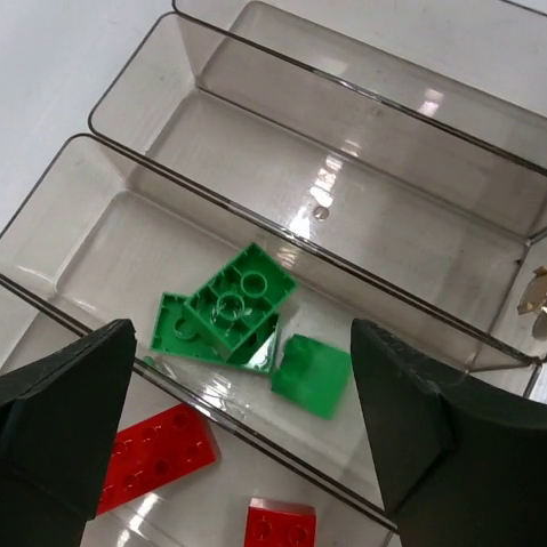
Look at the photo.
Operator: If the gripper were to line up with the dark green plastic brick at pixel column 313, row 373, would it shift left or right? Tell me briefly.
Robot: Should be right.
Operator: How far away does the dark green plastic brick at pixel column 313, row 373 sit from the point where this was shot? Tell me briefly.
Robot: It's 9.0 inches away.
